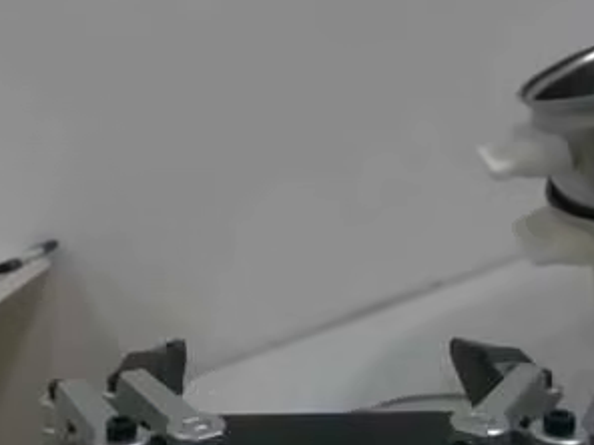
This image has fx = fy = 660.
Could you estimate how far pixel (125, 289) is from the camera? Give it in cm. ~81.2 cm
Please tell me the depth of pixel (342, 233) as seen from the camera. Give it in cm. ~77.5 cm
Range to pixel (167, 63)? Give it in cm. ~74.1 cm
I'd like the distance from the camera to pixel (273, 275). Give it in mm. ~794 mm
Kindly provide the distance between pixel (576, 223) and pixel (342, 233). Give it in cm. ~39.9 cm
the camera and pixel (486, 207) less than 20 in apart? no
